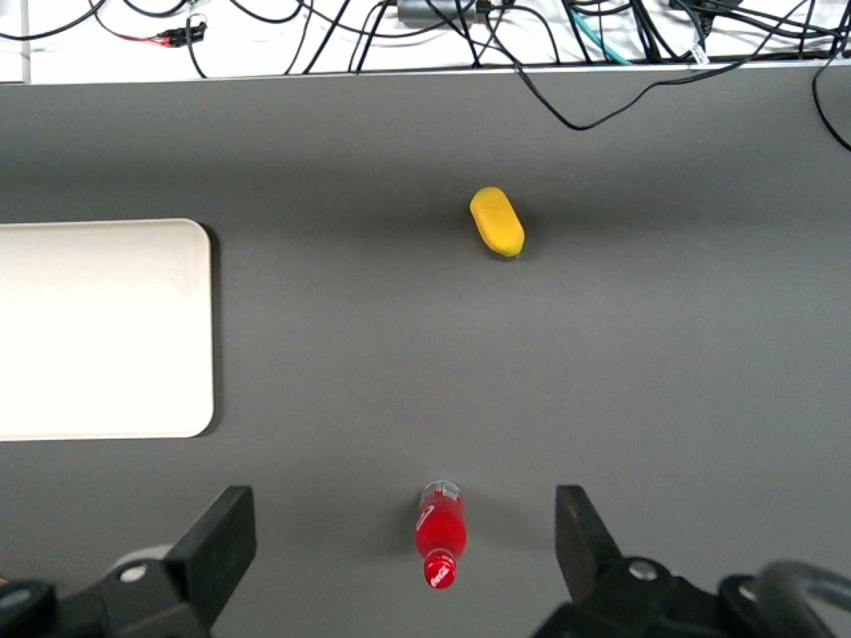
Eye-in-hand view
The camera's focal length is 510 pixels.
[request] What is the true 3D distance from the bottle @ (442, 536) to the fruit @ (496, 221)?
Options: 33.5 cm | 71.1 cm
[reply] 33.5 cm
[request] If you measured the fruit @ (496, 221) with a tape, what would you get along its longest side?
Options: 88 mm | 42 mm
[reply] 88 mm
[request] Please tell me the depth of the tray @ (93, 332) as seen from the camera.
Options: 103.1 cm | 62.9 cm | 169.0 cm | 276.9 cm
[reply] 62.9 cm
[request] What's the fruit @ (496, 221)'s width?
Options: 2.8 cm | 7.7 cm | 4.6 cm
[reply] 4.6 cm
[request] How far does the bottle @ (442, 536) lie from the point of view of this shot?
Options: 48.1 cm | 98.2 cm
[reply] 48.1 cm
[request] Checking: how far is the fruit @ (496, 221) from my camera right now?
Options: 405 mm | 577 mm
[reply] 577 mm
